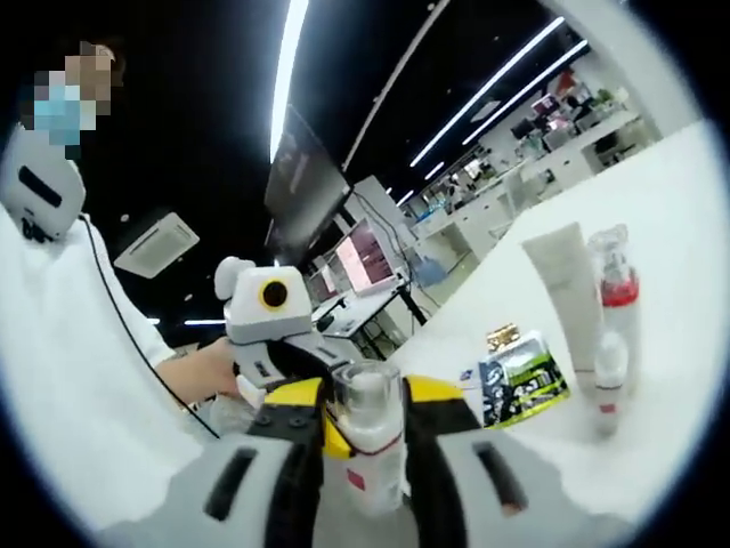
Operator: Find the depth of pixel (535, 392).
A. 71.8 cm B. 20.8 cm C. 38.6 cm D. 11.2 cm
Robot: B.
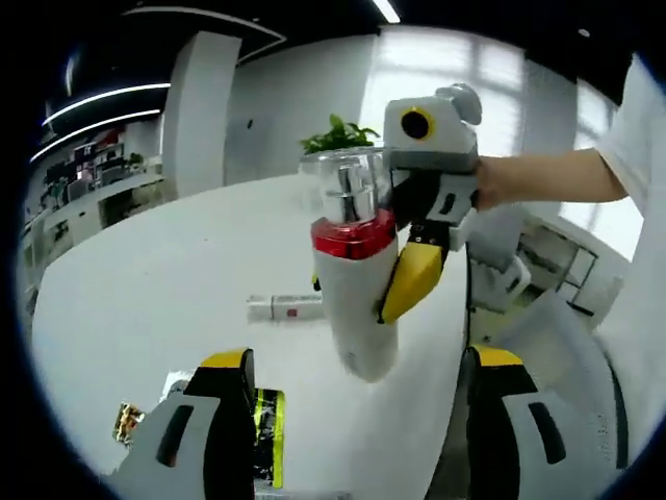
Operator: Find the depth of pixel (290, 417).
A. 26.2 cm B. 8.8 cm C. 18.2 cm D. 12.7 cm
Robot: C.
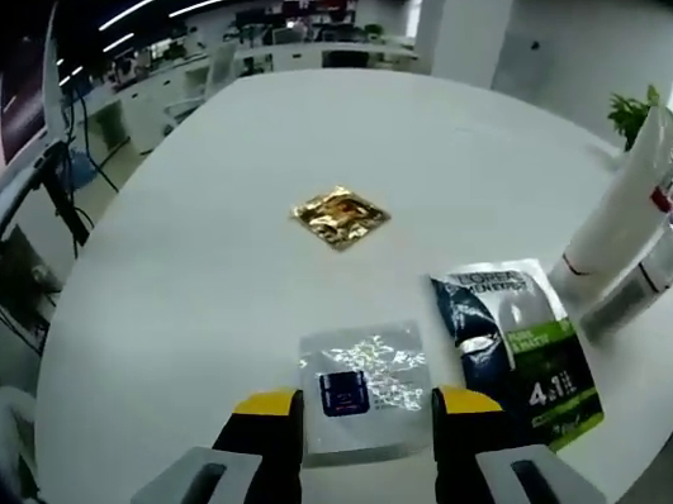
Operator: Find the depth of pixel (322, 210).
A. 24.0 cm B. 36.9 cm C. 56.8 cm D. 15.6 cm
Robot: A.
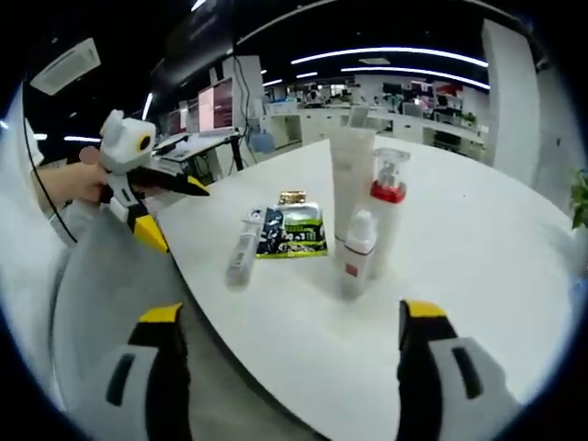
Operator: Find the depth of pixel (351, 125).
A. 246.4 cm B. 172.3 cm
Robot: B.
